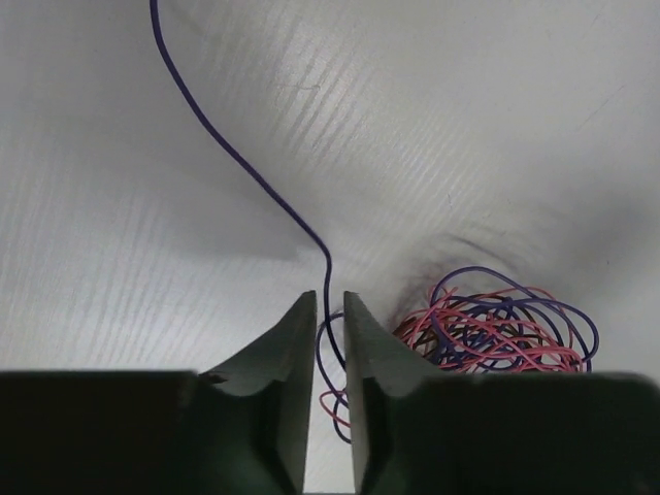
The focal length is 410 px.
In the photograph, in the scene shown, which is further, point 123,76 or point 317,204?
point 317,204

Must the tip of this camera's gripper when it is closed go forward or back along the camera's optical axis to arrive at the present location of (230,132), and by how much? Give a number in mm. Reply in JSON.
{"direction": "back", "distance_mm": 24}

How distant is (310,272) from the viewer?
0.165 metres

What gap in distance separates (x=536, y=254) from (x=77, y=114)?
7.80 inches

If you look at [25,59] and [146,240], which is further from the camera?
[146,240]

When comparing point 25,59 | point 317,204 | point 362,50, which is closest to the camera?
point 25,59

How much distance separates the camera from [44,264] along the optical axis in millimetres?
131

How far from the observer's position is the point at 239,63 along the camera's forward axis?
0.116m

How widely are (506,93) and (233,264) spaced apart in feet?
0.390

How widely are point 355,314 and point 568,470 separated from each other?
3.58 inches

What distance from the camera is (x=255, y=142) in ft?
0.426

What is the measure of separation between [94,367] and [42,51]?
114 millimetres

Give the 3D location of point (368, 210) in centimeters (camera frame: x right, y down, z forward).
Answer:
(1.4, -1.7, 15.7)

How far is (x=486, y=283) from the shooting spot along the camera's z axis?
200 mm

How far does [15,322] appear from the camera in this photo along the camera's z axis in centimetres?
13.9

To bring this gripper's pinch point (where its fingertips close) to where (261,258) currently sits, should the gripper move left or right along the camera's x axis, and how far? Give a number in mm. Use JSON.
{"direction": "left", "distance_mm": 25}

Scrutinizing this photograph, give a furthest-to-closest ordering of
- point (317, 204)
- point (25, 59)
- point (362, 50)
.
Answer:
point (317, 204) > point (362, 50) > point (25, 59)

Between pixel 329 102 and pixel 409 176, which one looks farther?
pixel 409 176

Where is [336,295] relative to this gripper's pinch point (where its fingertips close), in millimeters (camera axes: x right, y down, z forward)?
(4, 1, 26)

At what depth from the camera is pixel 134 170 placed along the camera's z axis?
12.4 cm

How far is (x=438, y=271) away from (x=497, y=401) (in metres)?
0.158

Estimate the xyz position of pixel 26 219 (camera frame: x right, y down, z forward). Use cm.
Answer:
(-9.3, -1.1, 12.2)

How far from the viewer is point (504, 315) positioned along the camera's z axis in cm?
19.7

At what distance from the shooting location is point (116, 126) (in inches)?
4.54

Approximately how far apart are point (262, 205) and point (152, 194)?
0.117 feet

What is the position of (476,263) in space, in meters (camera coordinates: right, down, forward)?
(0.068, 0.004, 0.191)

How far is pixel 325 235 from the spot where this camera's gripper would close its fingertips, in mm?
25
